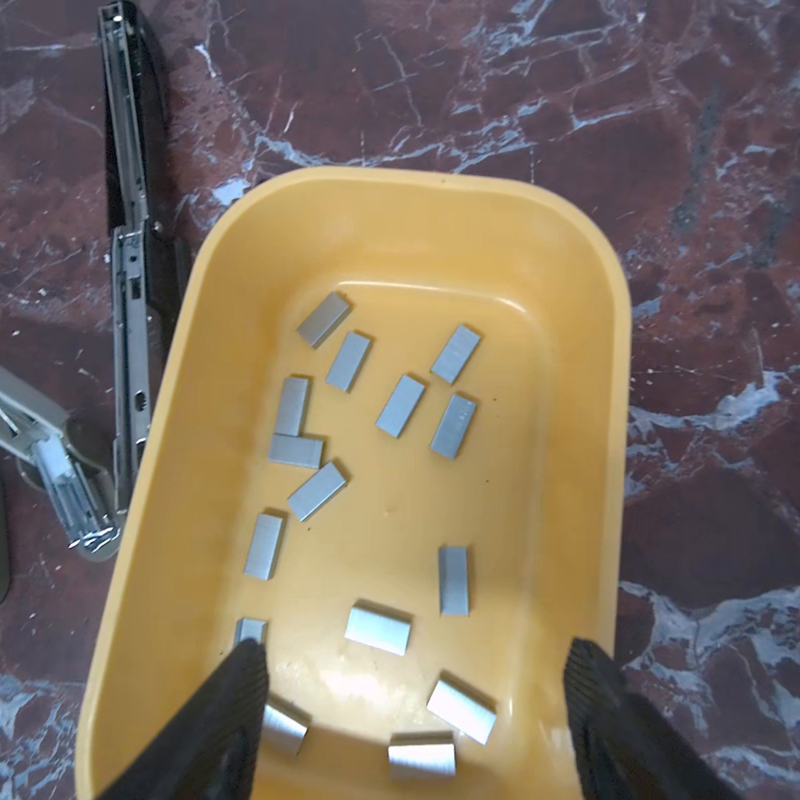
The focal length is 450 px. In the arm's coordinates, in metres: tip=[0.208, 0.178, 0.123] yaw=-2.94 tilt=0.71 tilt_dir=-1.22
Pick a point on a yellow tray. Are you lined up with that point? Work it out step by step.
Yellow tray: pixel (411, 181)
Where the gripper would land, going straight down: (438, 583)
Error right in the image ≈ -0.004 m
Error up in the image ≈ 0.146 m
Image right, in the arm's axes = (cos(yaw), sin(yaw)) = (cos(-2.94), sin(-2.94)) = (-0.980, -0.200)
Image up, in the arm's axes = (-sin(yaw), cos(yaw)) = (0.200, -0.980)
Move = error right · image right + error up · image up = -0.004 · (-0.980, -0.200) + 0.146 · (0.200, -0.980) = (0.033, -0.142) m
Goal = tip + move = (0.208, 0.178) + (0.033, -0.142) = (0.241, 0.036) m
Distance to move = √(0.033² + (-0.142)²) = 0.146 m
Lined up (within 0.02 m)? 0.146 ≥ 0.02, so no
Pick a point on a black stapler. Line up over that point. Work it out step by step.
Black stapler: pixel (131, 277)
Where the gripper would land, going straight down: (438, 583)
Error right in the image ≈ -0.148 m
Error up in the image ≈ 0.135 m
Image right, in the arm's axes = (cos(yaw), sin(yaw)) = (cos(-2.94), sin(-2.94)) = (-0.980, -0.200)
Image up, in the arm's axes = (-sin(yaw), cos(yaw)) = (0.200, -0.980)
Move = error right · image right + error up · image up = -0.148 · (-0.980, -0.200) + 0.135 · (0.200, -0.980) = (0.172, -0.103) m
Goal = tip + move = (0.208, 0.178) + (0.172, -0.103) = (0.380, 0.075) m
Distance to move = √(0.172² + (-0.103)²) = 0.200 m
Lined up already (within 0.02 m)? 0.200 ≥ 0.02, so no
